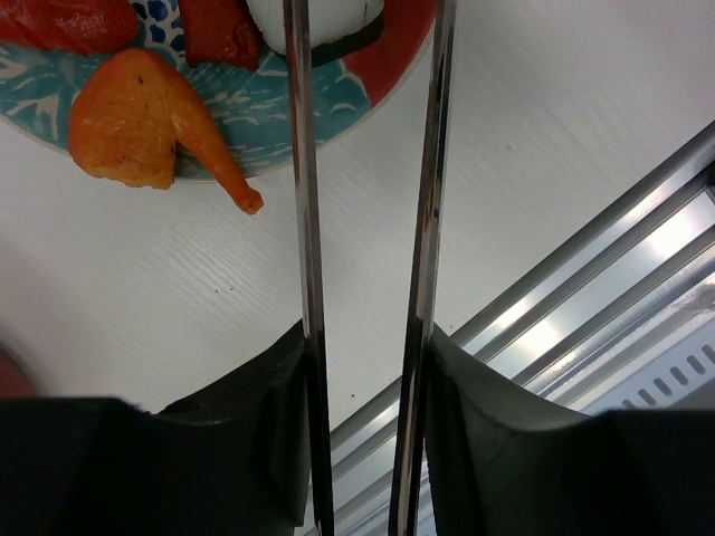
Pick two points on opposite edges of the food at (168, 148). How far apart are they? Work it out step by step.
True size ≈ 4.1 cm
Edge pixels: (159, 188), (185, 79)
Apparent size = √((185 − 159)² + (188 − 79)²) = 112 px
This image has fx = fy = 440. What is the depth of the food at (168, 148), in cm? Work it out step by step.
Depth = focal length × true size / apparent size = 440 × 4.1 / 112 = 16.1 cm
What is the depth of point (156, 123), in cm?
15.6
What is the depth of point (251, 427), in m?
0.064
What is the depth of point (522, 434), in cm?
4.4
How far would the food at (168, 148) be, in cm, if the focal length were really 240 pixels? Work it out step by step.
Depth = focal length × true size / apparent size = 240 × 4.1 / 112 = 8.8 cm
